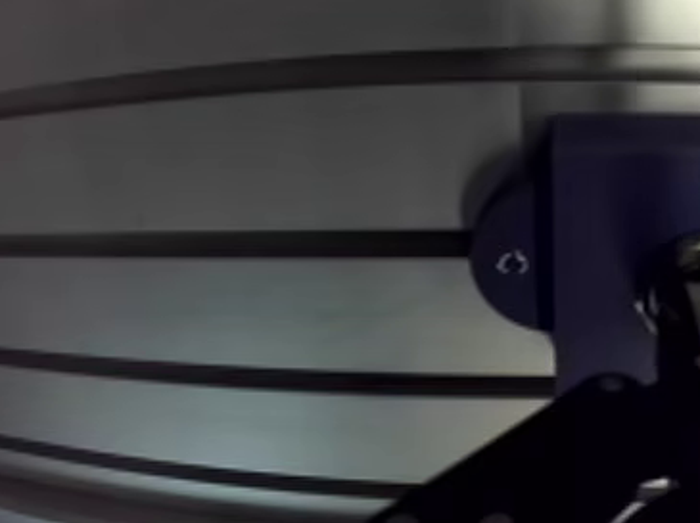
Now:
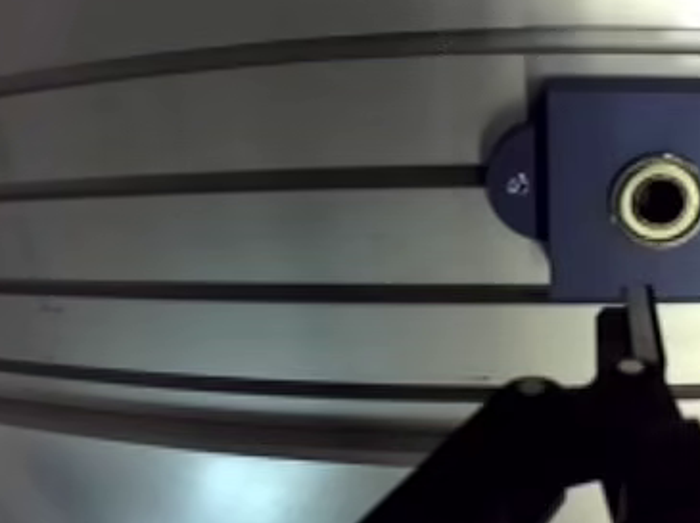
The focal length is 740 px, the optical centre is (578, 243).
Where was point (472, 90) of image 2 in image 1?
[452, 133]
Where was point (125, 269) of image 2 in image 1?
[54, 338]
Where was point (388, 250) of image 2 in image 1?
[353, 331]
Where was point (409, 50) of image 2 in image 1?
[368, 79]
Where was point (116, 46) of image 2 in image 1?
[16, 78]
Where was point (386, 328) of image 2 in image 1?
[357, 421]
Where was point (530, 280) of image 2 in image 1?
[530, 372]
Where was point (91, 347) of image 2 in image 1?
[30, 419]
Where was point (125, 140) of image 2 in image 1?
[36, 192]
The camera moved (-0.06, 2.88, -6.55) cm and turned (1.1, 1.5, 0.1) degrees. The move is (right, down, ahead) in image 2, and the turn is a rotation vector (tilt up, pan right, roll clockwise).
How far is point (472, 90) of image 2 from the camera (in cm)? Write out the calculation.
In image 1: (452, 133)
Lens distortion: small
Corrected for the turn = (452, 133) rotated by (-1.1, -1.5, -0.1) degrees = (432, 147)
Parallax in y = 147 − 90 = 57 px
Pixels from centre = 147 − 243 = -96 px
Depth = (focal length × move down − pixels from centre × move ahead) ÷ parallax = (740 × 2.88 − (-96) × (-6.55)) ÷ 57 = (2131.2 − 628.8) ÷ 57 = 1502.4 ÷ 57 = 26.4 cm
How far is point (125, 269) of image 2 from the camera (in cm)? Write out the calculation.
In image 1: (54, 338)
Lens distortion: too large to triangulate
Estimated depth ≈ 28.2 cm
